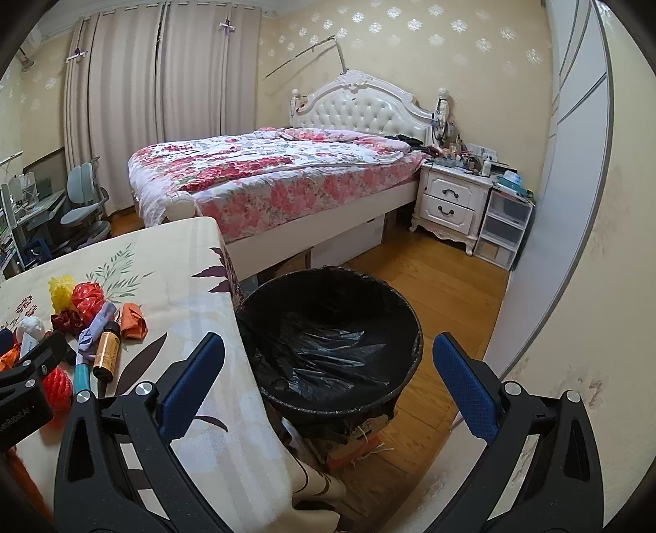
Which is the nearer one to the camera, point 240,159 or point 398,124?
point 240,159

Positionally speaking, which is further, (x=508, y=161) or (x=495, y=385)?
(x=508, y=161)

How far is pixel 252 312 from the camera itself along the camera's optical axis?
0.378 m

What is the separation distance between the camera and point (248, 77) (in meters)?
2.553

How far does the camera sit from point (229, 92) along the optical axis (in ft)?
8.152

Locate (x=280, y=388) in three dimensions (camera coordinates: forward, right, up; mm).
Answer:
(293, -62, -158)

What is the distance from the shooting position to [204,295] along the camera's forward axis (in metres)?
0.284

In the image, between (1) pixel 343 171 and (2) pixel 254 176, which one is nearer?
(2) pixel 254 176

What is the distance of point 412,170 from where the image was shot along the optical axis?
1589mm

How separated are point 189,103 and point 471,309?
3.370 m

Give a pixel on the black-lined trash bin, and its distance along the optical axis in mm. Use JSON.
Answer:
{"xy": [332, 340], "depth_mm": 443}

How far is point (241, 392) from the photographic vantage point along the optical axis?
0.626 ft

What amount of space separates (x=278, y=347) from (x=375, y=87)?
2432mm

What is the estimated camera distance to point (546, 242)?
0.602 m

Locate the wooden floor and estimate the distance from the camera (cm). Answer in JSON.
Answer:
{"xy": [443, 279], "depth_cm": 142.0}

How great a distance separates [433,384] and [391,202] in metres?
1.146

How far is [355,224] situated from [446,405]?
1.011 metres

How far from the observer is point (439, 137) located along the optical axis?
5.793 feet

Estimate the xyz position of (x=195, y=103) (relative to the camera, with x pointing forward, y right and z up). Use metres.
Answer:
(2.246, -1.584, 1.913)
